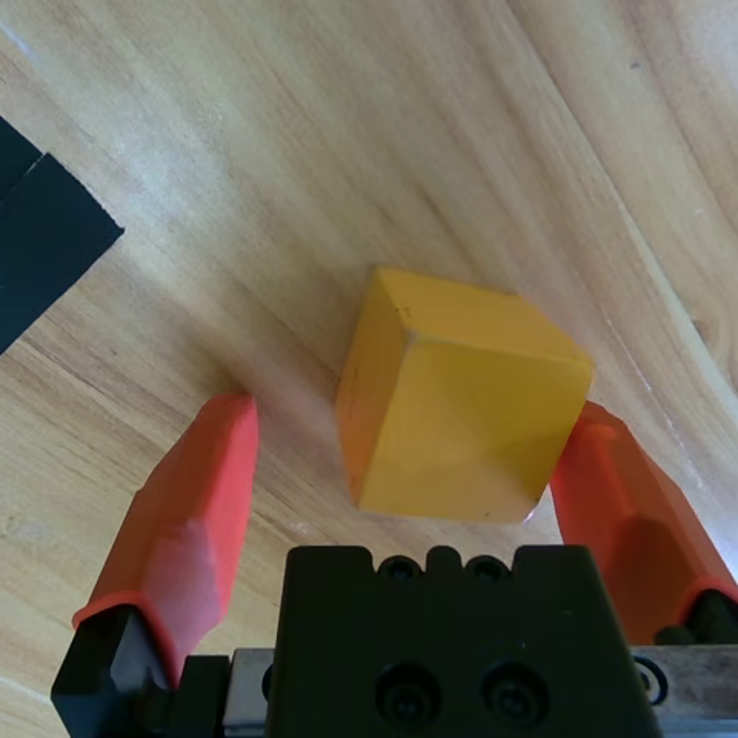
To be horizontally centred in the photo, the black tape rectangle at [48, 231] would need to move right.
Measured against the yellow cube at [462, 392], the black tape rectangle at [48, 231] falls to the left in the image.
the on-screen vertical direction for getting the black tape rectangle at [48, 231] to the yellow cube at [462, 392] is down
